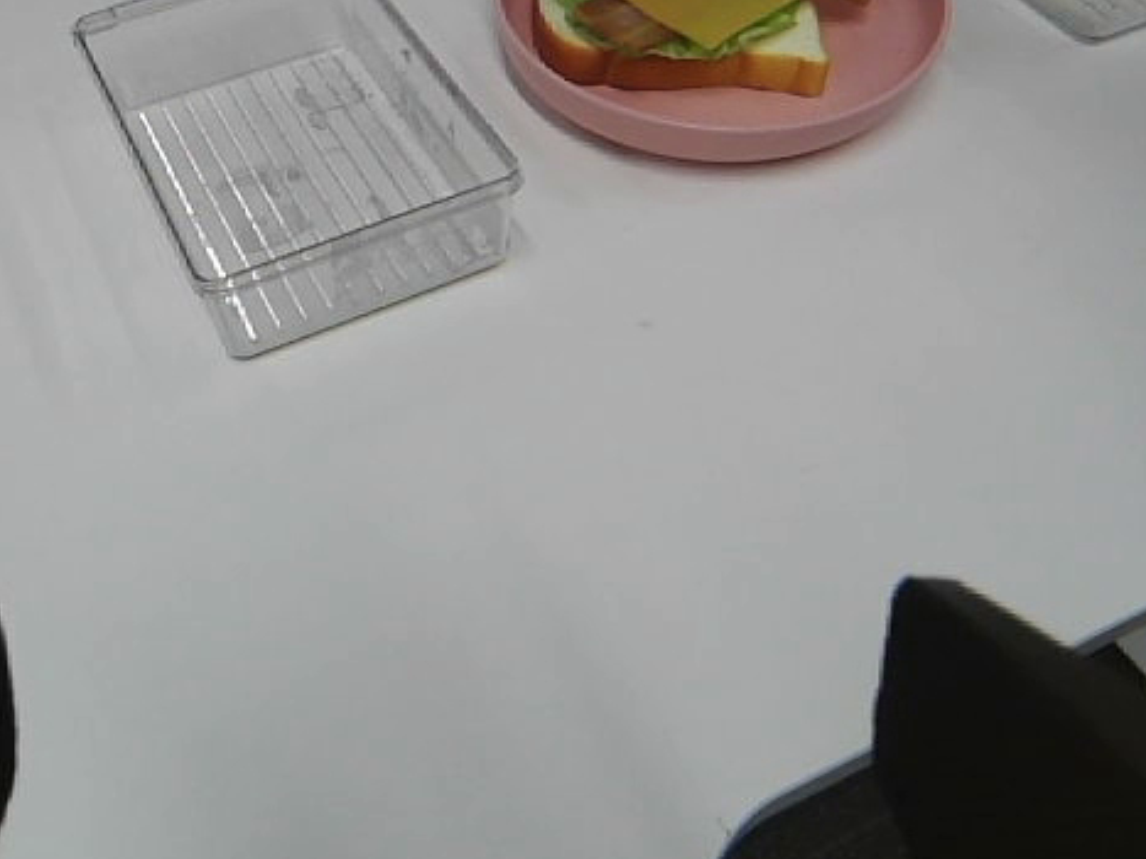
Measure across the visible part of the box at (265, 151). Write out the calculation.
True span: about 13.6 cm
Edges: (158, 202), (439, 69)
Span in the image = sqrt((439 - 158)^2 + (202 - 69)^2) = 311 px
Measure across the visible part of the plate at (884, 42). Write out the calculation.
True span: about 20.5 cm
Edges: (499, 15), (950, 15)
Span in the image = 950 - 499 = 451 px
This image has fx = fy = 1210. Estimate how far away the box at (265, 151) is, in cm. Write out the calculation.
Distance from the camera = focal length * true span / span in the image = 1210 * 13.6 / 311 = 52.9 cm
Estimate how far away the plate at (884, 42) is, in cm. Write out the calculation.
Distance from the camera = focal length * true span / span in the image = 1210 * 20.5 / 451 = 55.0 cm
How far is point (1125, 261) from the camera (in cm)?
48.7
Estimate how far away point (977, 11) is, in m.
0.60
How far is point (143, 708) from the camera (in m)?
0.38
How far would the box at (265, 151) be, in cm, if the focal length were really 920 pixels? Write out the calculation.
Distance from the camera = focal length * true span / span in the image = 920 * 13.6 / 311 = 40.2 cm
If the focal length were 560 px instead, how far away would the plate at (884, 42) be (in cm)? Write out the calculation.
Distance from the camera = focal length * true span / span in the image = 560 * 20.5 / 451 = 25.5 cm
